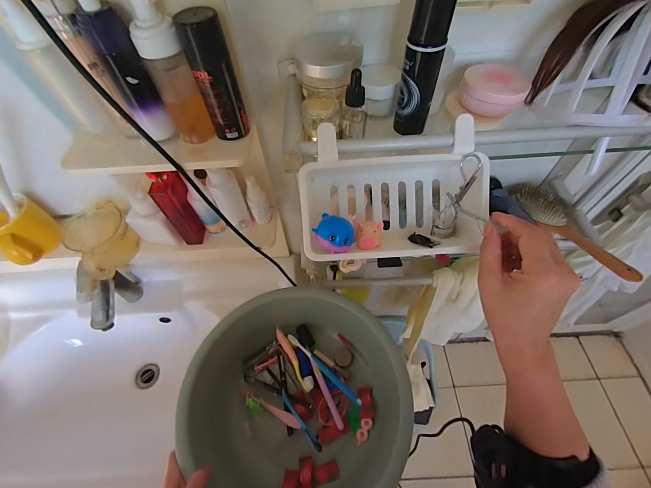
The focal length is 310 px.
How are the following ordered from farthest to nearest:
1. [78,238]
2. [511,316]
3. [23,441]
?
1. [23,441]
2. [78,238]
3. [511,316]

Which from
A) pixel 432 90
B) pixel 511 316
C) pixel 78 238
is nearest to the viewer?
pixel 511 316

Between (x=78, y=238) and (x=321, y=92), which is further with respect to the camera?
(x=78, y=238)

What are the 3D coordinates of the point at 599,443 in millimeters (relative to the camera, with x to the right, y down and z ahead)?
(1249, 912, 1404)

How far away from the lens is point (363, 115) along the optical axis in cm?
33.6

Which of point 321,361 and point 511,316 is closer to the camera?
point 511,316

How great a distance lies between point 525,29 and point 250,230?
47.4cm

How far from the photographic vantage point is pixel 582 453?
0.952 ft

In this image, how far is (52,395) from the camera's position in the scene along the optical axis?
709mm

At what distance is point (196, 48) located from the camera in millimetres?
307

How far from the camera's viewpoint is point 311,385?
56.8 centimetres

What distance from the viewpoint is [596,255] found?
46.3 cm

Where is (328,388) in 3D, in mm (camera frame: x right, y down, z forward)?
(6, 268, 563)

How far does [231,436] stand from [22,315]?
684 millimetres

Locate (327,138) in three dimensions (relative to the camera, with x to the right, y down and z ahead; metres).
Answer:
(0.002, -0.107, 0.309)

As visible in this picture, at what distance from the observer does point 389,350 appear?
0.50 m

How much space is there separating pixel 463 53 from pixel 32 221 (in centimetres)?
72.0

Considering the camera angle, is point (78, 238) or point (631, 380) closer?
point (78, 238)

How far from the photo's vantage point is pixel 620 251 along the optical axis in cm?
69.0

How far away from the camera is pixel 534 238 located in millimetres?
269

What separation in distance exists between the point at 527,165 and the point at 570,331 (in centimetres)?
139.7

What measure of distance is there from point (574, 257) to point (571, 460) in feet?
2.14

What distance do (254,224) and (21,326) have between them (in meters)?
0.70
